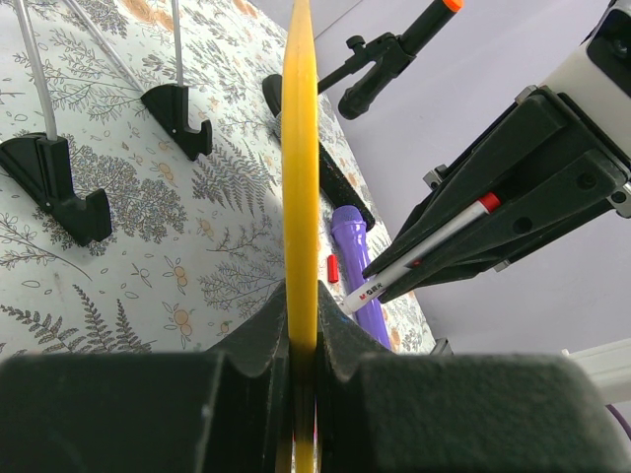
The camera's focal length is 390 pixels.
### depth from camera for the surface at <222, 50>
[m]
0.518 metres.

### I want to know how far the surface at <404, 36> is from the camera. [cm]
54.3 centimetres.

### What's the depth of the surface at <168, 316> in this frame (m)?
0.273 metres.

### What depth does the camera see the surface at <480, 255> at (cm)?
22.6 centimetres.

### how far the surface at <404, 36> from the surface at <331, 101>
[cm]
35.2 centimetres.

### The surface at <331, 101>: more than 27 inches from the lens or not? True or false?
True.

